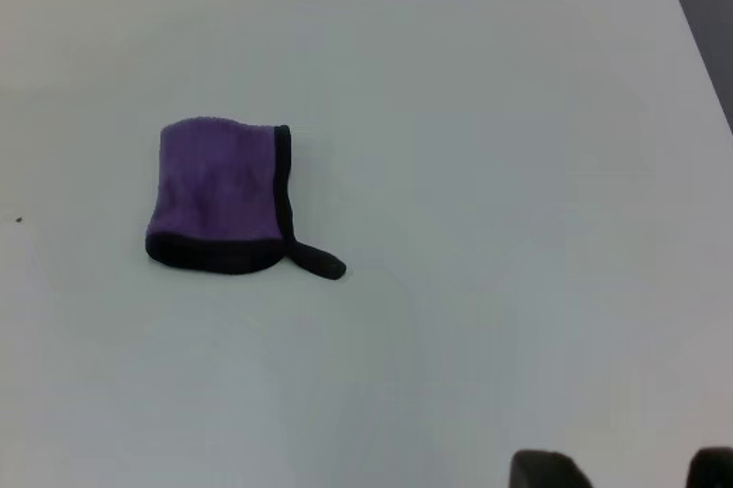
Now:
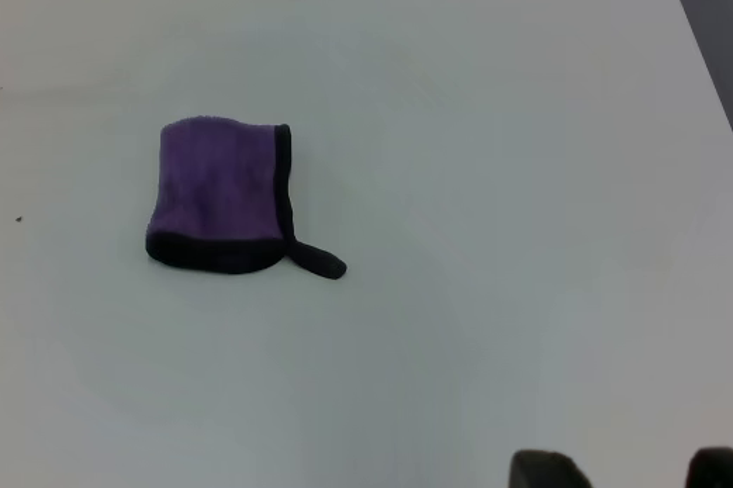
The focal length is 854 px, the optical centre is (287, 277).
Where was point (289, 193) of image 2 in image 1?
[288, 194]
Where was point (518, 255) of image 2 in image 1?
[517, 255]
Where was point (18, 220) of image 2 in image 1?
[18, 220]
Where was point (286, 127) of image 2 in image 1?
[286, 128]
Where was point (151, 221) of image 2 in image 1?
[150, 222]
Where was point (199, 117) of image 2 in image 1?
[198, 118]
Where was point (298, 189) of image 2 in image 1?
[298, 189]
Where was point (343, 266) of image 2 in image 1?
[343, 266]
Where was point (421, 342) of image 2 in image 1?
[420, 342]
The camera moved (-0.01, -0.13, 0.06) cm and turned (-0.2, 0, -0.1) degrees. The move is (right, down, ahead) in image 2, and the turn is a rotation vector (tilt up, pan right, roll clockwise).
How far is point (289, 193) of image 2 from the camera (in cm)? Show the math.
Same point in image 1: (288, 194)
Lens distortion: small
With the camera's turn undone = (288, 194) rotated by (0.2, 0, 0.1) degrees = (288, 191)
Parallax in y = 191 - 193 = -2 px, too small to triangulate
Estimated depth ≈ 58.8 cm
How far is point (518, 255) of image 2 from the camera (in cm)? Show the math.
Same point in image 1: (517, 255)
Lens distortion: small
With the camera's turn undone = (517, 255) rotated by (0.2, 0, 0.1) degrees = (517, 252)
Parallax in y = 252 - 255 = -3 px, too small to triangulate
Estimated depth ≈ 57.1 cm
